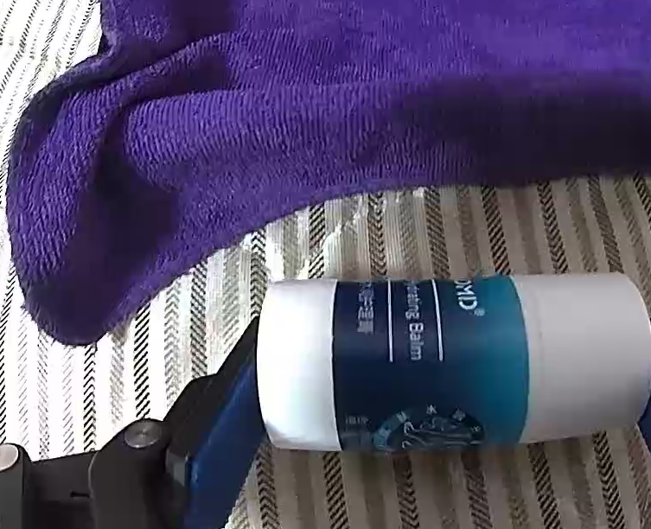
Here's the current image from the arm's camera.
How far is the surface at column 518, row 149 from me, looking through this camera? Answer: 12.2 cm
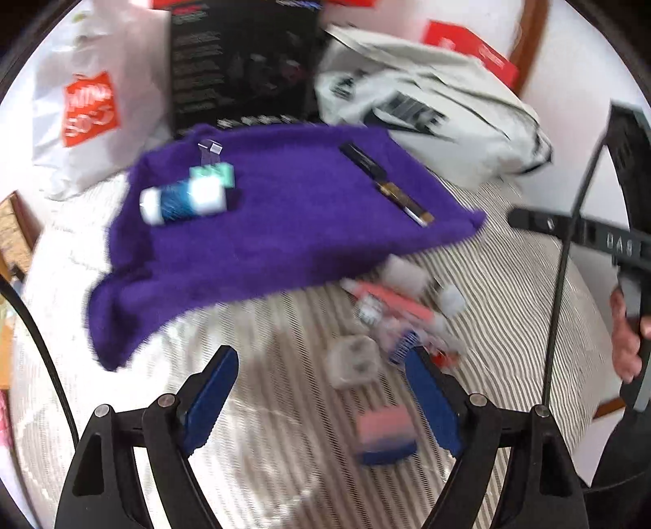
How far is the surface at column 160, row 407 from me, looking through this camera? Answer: 6.2 cm
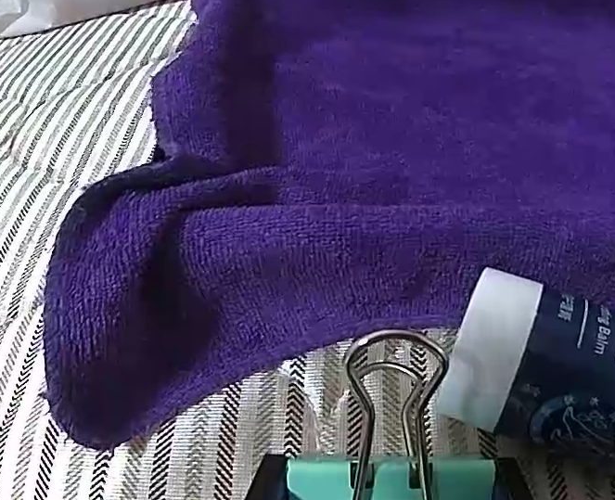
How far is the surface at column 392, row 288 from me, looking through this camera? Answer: 13.7 cm
